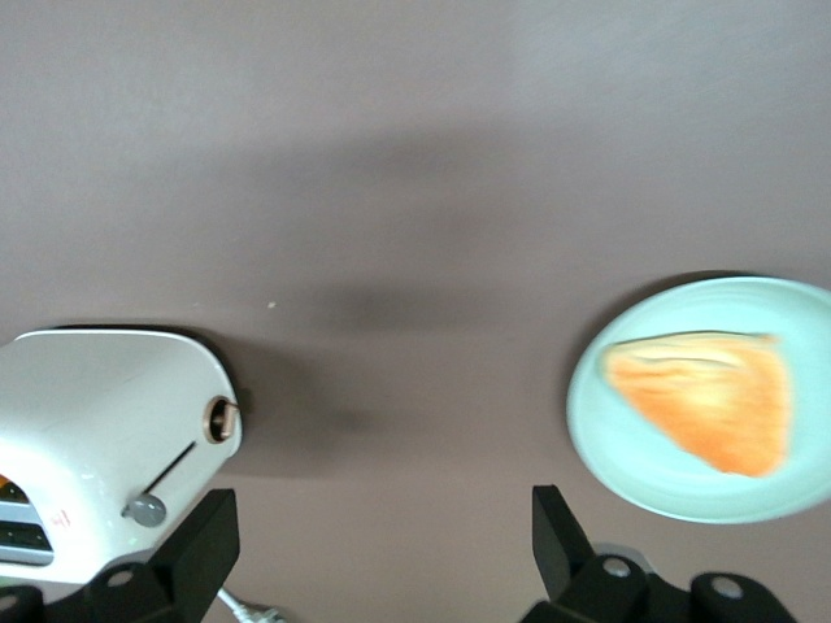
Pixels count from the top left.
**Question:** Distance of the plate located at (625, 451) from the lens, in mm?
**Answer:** 384 mm

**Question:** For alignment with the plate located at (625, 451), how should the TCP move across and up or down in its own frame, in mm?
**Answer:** Right: 166 mm, down: 83 mm

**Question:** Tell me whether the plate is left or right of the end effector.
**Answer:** Right

